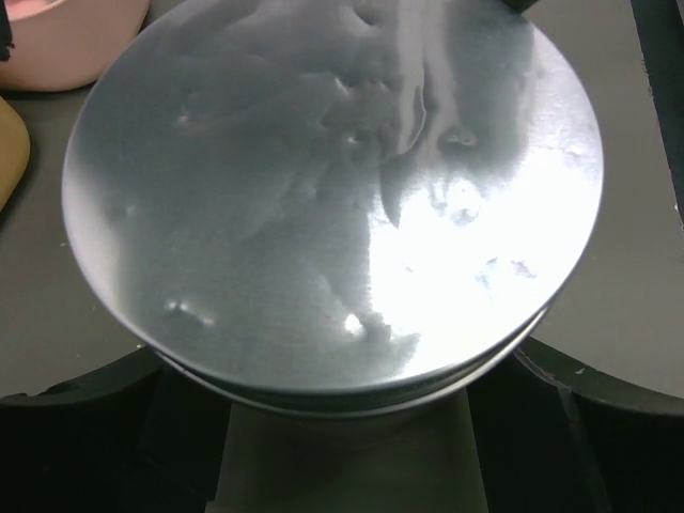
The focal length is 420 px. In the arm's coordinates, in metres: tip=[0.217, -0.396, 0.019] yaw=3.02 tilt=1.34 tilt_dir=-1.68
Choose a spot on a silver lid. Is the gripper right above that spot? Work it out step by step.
Silver lid: pixel (328, 197)
Spot straight below the gripper: (350, 310)
Error right in the image ~ 0.004 m
Error up in the image ~ -0.014 m (as if seen from straight overhead; perspective puts the point's pixel above the landing spot)
Image right, in the arm's axes = (cos(yaw), sin(yaw)) = (cos(3.02), sin(3.02)) = (-0.993, 0.121)
Image up, in the arm's axes = (-sin(yaw), cos(yaw)) = (-0.121, -0.993)
Move = error right * image right + error up * image up = 0.004 * (-0.993, 0.121) + (-0.014) * (-0.121, -0.993) = (-0.002, 0.014) m
New position = tip + move = (0.217, -0.396) + (-0.002, 0.014) = (0.215, -0.382) m
Length of the move = sqrt((-0.002)**2 + 0.014**2) = 0.014 m
Lined up (within 0.02 m)? 0.014 < 0.02, so yes
